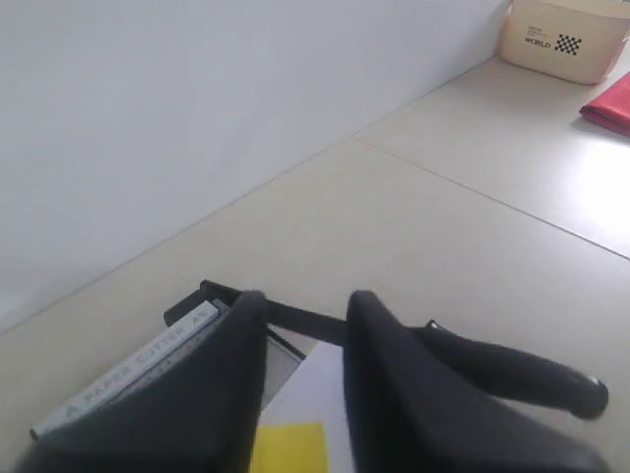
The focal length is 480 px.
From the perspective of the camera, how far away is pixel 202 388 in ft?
0.235

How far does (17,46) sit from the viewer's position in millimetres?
360

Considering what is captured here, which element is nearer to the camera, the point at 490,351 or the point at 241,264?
the point at 490,351

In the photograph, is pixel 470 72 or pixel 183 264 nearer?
pixel 183 264

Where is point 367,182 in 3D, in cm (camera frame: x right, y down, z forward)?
(7.8, -4.6, 69.1)

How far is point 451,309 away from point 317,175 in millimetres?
285

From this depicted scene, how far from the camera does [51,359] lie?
44.7 centimetres

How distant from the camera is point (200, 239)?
584 mm

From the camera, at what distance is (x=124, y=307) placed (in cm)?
49.8

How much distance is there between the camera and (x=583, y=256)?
57.6 centimetres

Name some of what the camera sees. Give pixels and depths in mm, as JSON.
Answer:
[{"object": "cream basket", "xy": [566, 37], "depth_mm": 973}]

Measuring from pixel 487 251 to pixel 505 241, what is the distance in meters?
0.032

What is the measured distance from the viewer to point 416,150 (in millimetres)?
768

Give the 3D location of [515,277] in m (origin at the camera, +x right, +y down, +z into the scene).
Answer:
(0.227, 0.070, 0.547)

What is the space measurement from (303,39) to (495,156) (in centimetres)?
36.3

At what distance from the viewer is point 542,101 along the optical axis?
924 millimetres

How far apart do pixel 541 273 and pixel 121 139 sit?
1.546 feet
